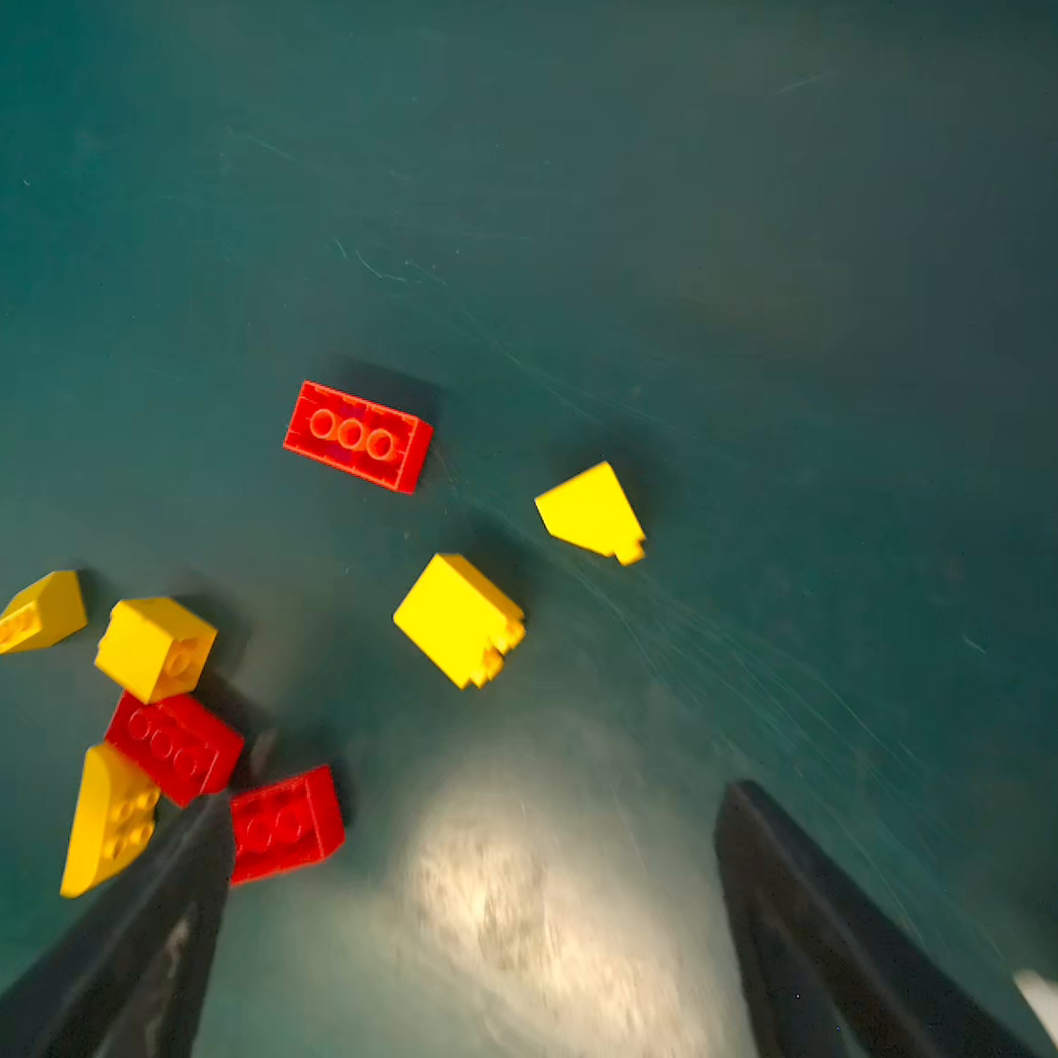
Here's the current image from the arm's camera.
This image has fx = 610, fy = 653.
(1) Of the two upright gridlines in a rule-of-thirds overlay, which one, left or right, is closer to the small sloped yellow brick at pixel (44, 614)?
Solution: left
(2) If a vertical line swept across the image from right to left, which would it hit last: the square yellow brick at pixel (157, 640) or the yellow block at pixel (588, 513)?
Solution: the square yellow brick
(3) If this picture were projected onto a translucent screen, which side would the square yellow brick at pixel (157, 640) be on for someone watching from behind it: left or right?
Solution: right
